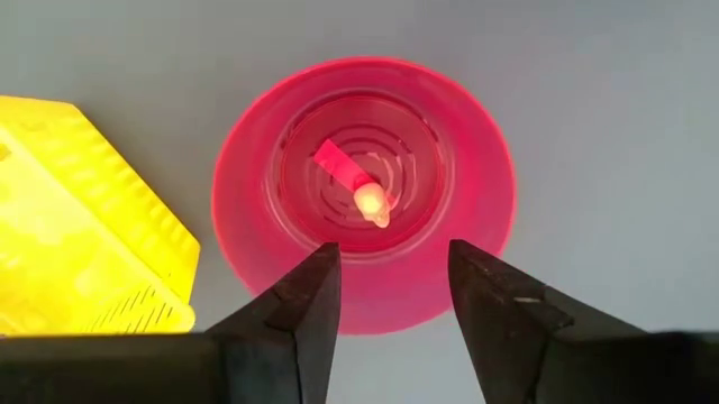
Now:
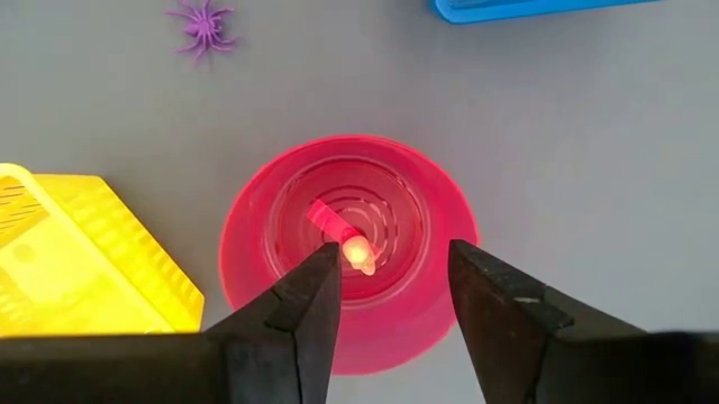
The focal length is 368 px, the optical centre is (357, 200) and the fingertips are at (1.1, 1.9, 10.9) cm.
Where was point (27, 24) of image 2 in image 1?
out of view
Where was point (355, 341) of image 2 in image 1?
[366, 299]
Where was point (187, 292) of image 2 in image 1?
[179, 240]
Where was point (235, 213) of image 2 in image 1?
[228, 153]
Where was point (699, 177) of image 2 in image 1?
out of view
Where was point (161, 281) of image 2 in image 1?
[148, 228]
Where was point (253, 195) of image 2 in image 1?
[250, 132]
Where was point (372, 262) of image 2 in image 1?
[386, 213]
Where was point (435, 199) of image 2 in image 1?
[463, 141]
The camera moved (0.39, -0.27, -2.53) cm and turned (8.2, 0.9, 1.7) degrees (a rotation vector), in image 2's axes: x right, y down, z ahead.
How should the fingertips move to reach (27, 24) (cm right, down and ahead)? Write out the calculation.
In image 1: out of view, so can't triangulate
Estimated depth ≈ 17.1 cm
Right of the camera ≈ -15.5 cm
Down from the camera ≈ -8.3 cm
From the fingertips = (right, down, depth) − fingertips = (-15.5, -8.3, 17.1) − (1.1, 1.9, 10.9) = (-16.6, -10.2, 6.2) cm
Between the fingers? no
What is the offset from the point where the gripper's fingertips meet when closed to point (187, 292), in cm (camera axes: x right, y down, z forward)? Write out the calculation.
In image 1: (179, 240)
Lens distortion: small
With the camera's turn undone = (179, 240) rotated by (-8.2, -0.9, -1.7) degrees = (169, 301)
Disparity in x = 169 − 187 = -18 px
Pixels from centre = 169 − 357 = -188 px
Depth = (focal length × move right − pixels from centre × move ahead) ÷ disparity = (368 × 0.39 − (-188) × (-2.53)) ÷ (-18) = (143.52 − 475.64) ÷ (-18) = -332.12 ÷ (-18) = 18.5 cm
Right of the camera = (x − centre x) × depth ÷ focal length = (187 − 357) × 18.5 ÷ 368 = -8.5 cm
Down from the camera = (y − centre y) × depth ÷ focal length = (292 − 200) × 18.5 ÷ 368 = 4.6 cm
From the fingertips = (right, down, depth) − fingertips = (-8.5, 4.6, 18.5) − (1.1, 1.9, 10.9) = (-9.6, 2.7, 7.6) cm
Between the fingers? no
